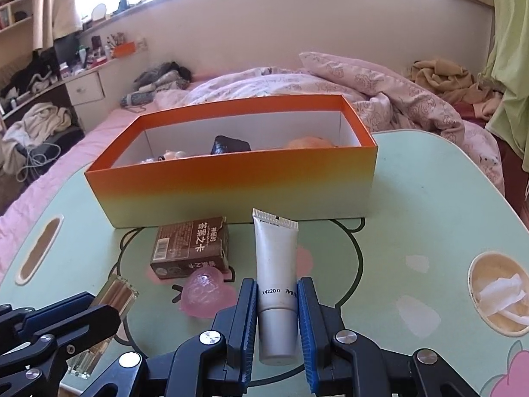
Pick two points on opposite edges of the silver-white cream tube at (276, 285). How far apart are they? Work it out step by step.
True size ≈ 1.7 cm
Edges: (257, 287), (296, 285)
Size in the image = sqrt((296 - 257)^2 + (287 - 285)^2) = 39 px
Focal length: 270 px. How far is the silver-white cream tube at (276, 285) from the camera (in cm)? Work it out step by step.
Distance = focal length * true size / size in the image = 270 * 1.7 / 39 = 11.8 cm
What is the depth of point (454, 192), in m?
0.233
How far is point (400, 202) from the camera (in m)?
0.227
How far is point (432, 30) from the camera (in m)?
0.795
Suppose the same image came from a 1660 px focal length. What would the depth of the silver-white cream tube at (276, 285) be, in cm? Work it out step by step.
Distance = focal length * true size / size in the image = 1660 * 1.7 / 39 = 72.4 cm
